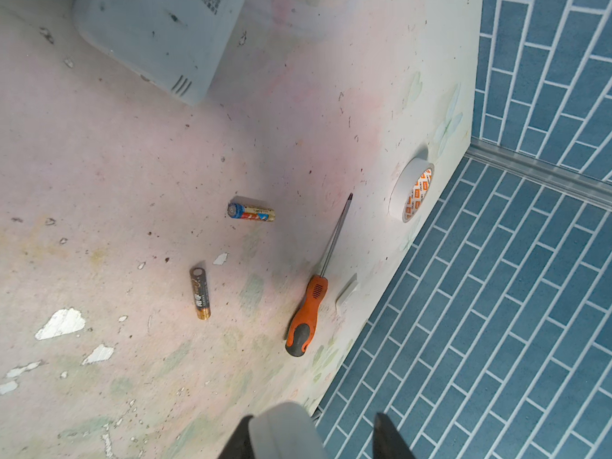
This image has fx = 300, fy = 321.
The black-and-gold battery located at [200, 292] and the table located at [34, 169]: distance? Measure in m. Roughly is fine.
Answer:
Best guess: 0.12 metres.
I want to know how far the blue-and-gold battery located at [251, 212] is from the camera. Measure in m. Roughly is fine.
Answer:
Estimated at 0.23 metres.
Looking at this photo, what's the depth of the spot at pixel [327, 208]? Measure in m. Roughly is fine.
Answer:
0.33 metres from the camera.
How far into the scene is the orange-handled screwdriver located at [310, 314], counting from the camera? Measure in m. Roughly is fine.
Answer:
It's about 0.36 metres away.
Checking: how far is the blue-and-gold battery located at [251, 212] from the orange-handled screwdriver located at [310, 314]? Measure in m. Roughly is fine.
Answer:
Roughly 0.18 metres.
